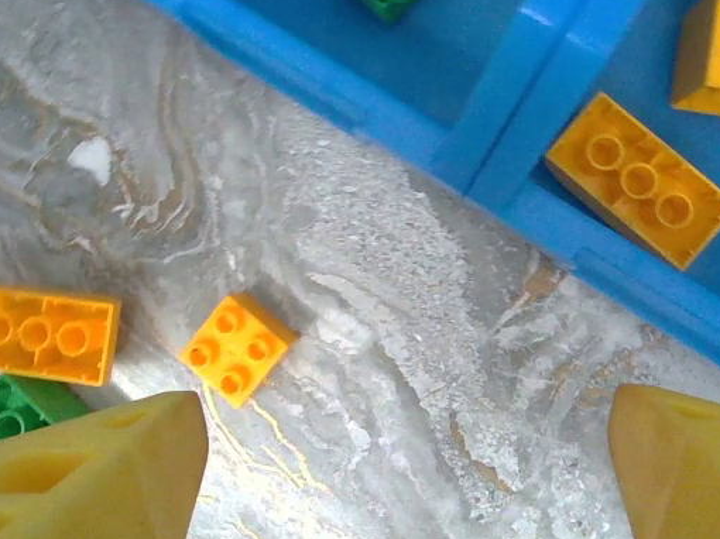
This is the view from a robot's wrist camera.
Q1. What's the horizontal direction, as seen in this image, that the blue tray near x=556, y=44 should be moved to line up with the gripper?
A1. left

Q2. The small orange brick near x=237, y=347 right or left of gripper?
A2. left

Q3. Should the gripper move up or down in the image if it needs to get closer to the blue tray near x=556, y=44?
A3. up

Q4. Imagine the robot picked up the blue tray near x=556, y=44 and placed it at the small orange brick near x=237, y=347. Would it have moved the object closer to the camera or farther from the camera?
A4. farther

